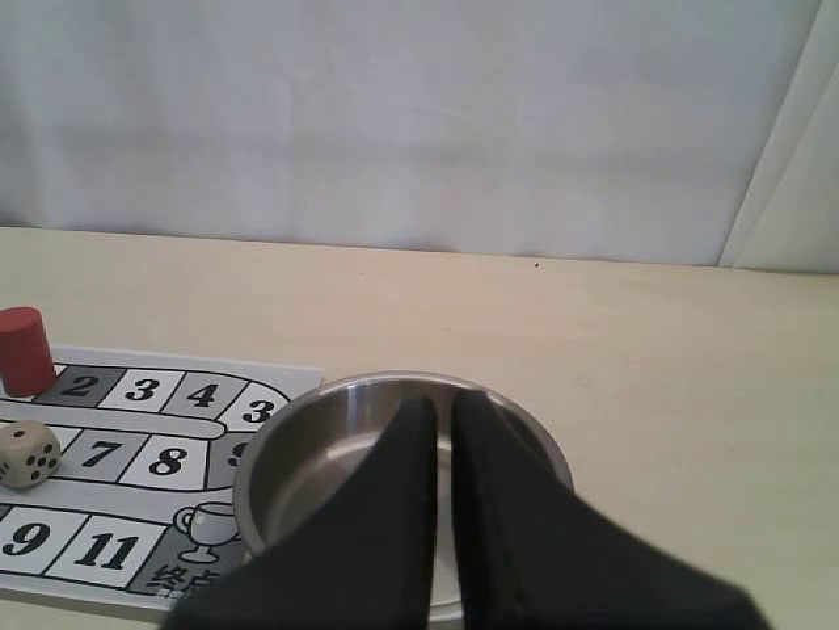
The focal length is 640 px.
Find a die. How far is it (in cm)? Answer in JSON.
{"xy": [30, 449], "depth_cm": 37.4}
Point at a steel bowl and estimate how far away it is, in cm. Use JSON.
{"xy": [307, 449], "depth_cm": 40.0}
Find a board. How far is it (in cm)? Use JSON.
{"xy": [129, 528], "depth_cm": 36.0}
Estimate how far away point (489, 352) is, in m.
0.53
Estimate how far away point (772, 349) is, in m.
0.56
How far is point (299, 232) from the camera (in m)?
0.70
